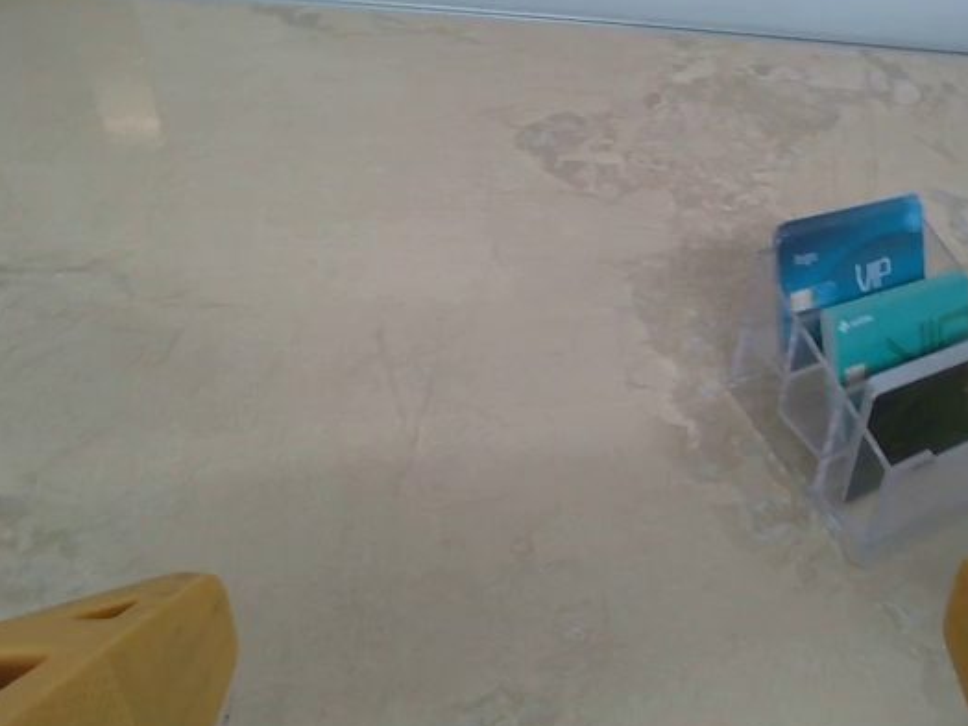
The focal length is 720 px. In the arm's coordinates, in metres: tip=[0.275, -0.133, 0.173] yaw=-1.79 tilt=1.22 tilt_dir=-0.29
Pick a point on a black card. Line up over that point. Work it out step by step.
Black card: pixel (939, 401)
Spot straight below the gripper: below the image
Gap right in the image ~ 0.171 m
Gap up in the image ~ 0.143 m
Image right, in the arm's axes = (cos(yaw), sin(yaw)) = (cos(-1.79), sin(-1.79)) = (-0.217, -0.976)
Image up, in the arm's axes = (-sin(yaw), cos(yaw)) = (0.976, -0.217)
Move = gap right * image right + gap up * image up = 0.171 * (-0.217, -0.976) + 0.143 * (0.976, -0.217) = (0.102, -0.198) m
Target = tip + move = (0.275, -0.133) + (0.102, -0.198) = (0.377, -0.331) m
Distance to move = sqrt(0.102**2 + (-0.198)**2) = 0.223 m
Already lined up (within 0.02 m)? 0.223 >= 0.02, so no
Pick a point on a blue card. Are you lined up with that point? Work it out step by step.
Blue card: pixel (854, 266)
Spot straight below the gripper: below the image
Gap right in the image ~ 0.138 m
Gap up in the image ~ 0.196 m
Image right, in the arm's axes = (cos(yaw), sin(yaw)) = (cos(-1.79), sin(-1.79)) = (-0.217, -0.976)
Image up, in the arm's axes = (-sin(yaw), cos(yaw)) = (0.976, -0.217)
Move = gap right * image right + gap up * image up = 0.138 * (-0.217, -0.976) + 0.196 * (0.976, -0.217) = (0.161, -0.177) m
Target = tip + move = (0.275, -0.133) + (0.161, -0.177) = (0.436, -0.310) m
Distance to move = sqrt(0.161**2 + (-0.177)**2) = 0.239 m
Lined up (within 0.02 m)? 0.239 >= 0.02, so no
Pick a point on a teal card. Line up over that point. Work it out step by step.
Teal card: pixel (898, 331)
Spot straight below the gripper: below the image
Gap right in the image ~ 0.157 m
Gap up in the image ~ 0.170 m
Image right, in the arm's axes = (cos(yaw), sin(yaw)) = (cos(-1.79), sin(-1.79)) = (-0.217, -0.976)
Image up, in the arm's axes = (-sin(yaw), cos(yaw)) = (0.976, -0.217)
Move = gap right * image right + gap up * image up = 0.157 * (-0.217, -0.976) + 0.170 * (0.976, -0.217) = (0.132, -0.190) m
Target = tip + move = (0.275, -0.133) + (0.132, -0.190) = (0.407, -0.323) m
Distance to move = sqrt(0.132**2 + (-0.190)**2) = 0.231 m
Already lined up (within 0.02 m)? 0.231 >= 0.02, so no
